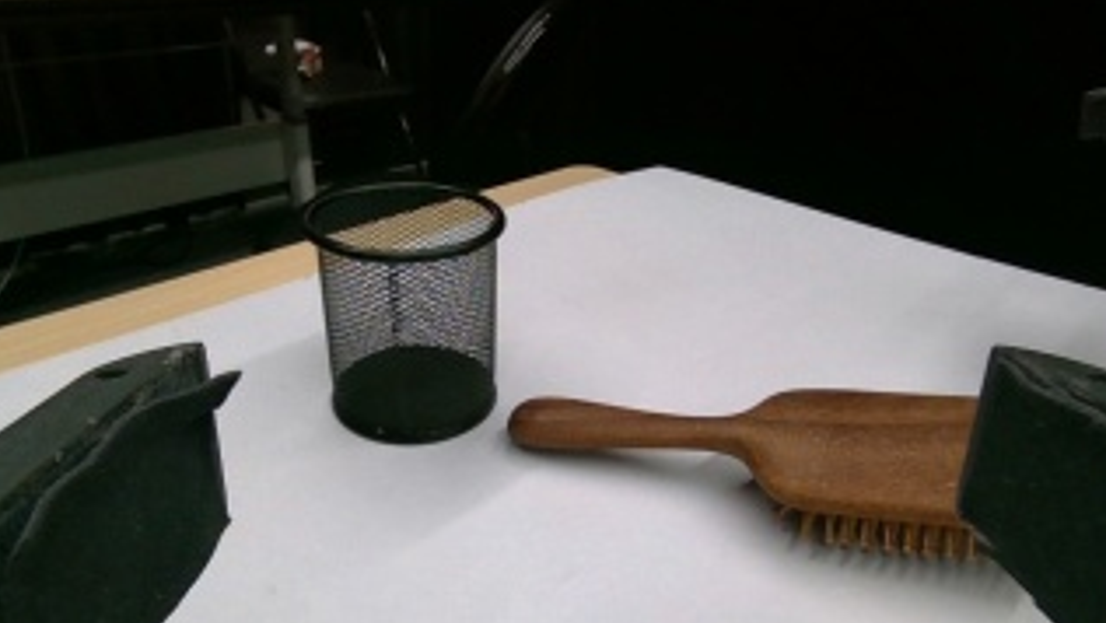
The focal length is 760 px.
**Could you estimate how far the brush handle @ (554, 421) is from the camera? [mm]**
Around 346 millimeters.

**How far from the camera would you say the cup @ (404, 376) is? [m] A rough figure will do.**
It's roughly 0.34 meters from the lens.

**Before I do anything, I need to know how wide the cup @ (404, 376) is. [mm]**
My estimate is 77 millimeters.

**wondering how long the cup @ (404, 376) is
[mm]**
Estimated 127 millimeters.

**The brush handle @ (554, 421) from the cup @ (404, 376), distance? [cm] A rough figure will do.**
They're about 7 centimeters apart.

